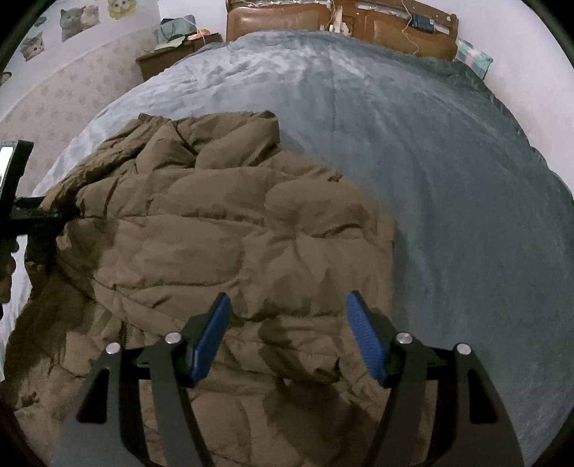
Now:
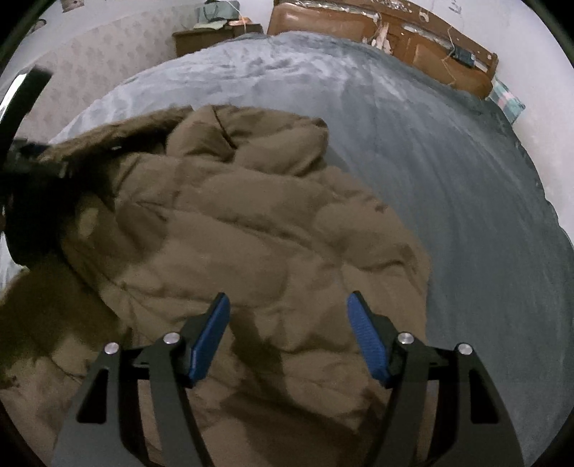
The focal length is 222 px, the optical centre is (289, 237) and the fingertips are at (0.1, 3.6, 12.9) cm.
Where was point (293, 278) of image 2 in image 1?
[248, 253]
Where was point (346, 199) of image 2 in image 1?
[296, 176]
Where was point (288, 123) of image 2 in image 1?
[242, 121]
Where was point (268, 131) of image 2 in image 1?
[224, 133]
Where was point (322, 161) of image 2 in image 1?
[276, 149]
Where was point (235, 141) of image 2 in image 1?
[197, 148]
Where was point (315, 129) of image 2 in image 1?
[263, 121]
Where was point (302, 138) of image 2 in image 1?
[251, 132]
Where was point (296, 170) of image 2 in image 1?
[249, 161]
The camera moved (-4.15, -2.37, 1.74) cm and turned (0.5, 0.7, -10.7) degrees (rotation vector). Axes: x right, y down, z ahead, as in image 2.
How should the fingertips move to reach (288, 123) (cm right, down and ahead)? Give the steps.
Same point in image 1: (242, 121)
Lens distortion: too large to triangulate
Depth by eye ≈ 27.0 cm
Right of the camera ≈ -0.1 cm
Down from the camera ≈ -15.4 cm
Offset = (right, down, depth) − fingertips = (-0.1, -15.4, 27.0) − (0.1, 3.6, 12.9) = (-0.2, -19.0, 14.1) cm
Between the fingers? no
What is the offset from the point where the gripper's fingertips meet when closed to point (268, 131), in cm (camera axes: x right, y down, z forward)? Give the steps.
Same point in image 1: (224, 133)
Lens distortion: too large to triangulate
Depth by eye ≈ 27.0 cm
Right of the camera ≈ -2.7 cm
Down from the camera ≈ -14.1 cm
Offset = (right, down, depth) − fingertips = (-2.7, -14.1, 27.0) − (0.1, 3.6, 12.9) = (-2.8, -17.7, 14.1) cm
Between the fingers? no
